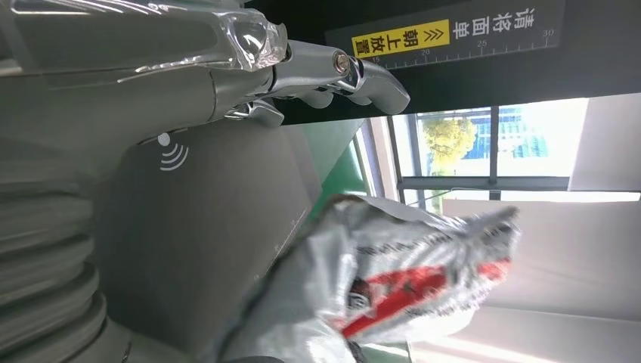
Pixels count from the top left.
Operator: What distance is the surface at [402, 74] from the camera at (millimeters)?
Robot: 308 mm
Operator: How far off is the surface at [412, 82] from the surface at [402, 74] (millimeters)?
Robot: 12 mm
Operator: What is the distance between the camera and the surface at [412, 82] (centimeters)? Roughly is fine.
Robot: 31 cm
